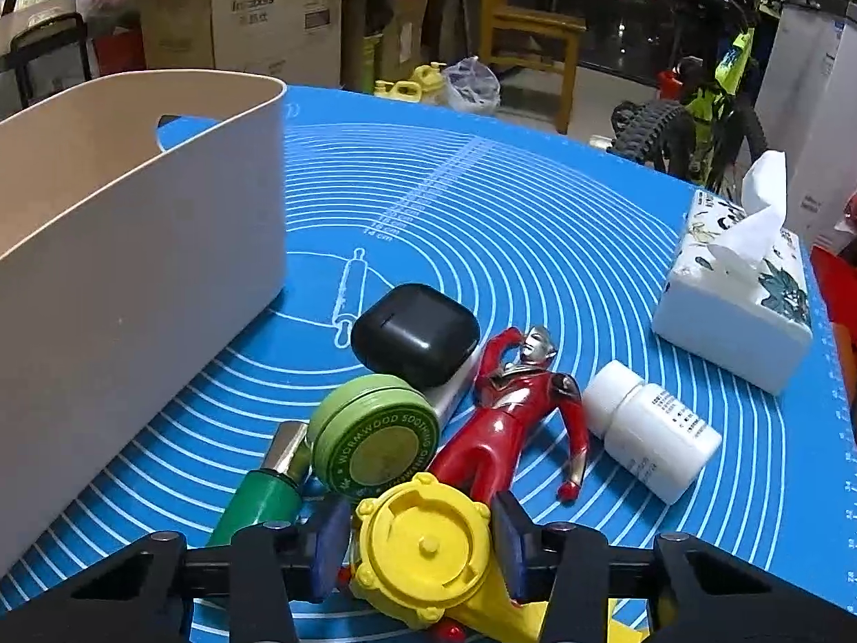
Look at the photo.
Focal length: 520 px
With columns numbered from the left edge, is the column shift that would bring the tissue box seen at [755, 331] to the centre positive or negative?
negative
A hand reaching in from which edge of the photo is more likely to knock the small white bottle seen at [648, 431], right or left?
right
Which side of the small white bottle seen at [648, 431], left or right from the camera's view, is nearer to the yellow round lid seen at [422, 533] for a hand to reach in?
left
